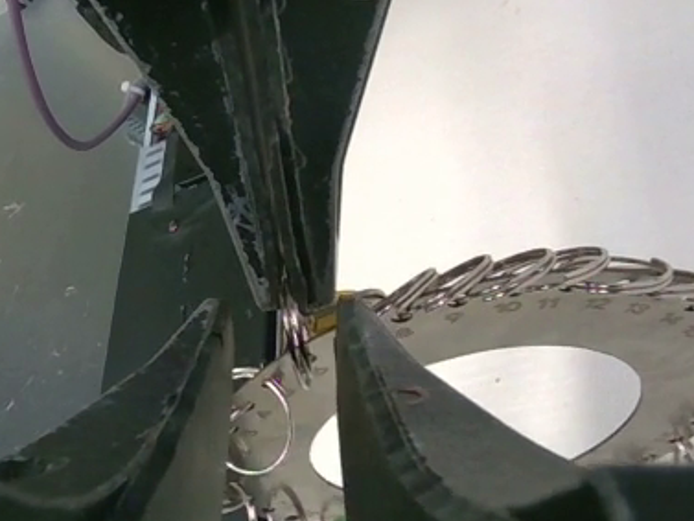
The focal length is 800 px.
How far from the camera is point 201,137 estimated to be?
123 millimetres

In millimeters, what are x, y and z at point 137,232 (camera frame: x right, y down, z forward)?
(-147, -20, 546)

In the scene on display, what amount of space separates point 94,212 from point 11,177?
148 mm

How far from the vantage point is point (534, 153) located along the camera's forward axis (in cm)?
39.8

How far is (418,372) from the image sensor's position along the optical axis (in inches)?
4.18

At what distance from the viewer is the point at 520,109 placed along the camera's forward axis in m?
0.414

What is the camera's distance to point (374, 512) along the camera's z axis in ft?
0.295

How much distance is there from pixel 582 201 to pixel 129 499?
1.110ft

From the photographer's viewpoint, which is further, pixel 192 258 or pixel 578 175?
pixel 192 258

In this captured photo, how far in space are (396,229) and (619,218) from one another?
11.4 cm

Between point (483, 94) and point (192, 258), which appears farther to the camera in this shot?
point (192, 258)

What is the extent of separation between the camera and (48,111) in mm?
675

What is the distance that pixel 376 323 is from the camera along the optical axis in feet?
0.423

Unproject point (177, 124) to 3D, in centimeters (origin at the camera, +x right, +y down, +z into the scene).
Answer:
(-2.6, -2.1, 12.1)

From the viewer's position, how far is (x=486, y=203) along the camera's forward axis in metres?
0.401

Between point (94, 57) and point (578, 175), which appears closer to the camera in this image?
point (578, 175)

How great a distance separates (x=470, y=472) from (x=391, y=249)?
34.9 centimetres

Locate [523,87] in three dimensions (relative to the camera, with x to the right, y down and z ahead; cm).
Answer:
(9.2, -9.1, 41.8)

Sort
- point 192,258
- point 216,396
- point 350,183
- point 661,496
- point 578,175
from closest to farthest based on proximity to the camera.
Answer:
point 661,496 → point 216,396 → point 578,175 → point 350,183 → point 192,258

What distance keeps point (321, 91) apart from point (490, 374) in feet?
0.833

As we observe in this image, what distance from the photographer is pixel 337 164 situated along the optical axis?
0.130 meters

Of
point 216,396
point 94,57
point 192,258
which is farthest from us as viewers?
point 94,57

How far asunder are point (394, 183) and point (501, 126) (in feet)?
0.212
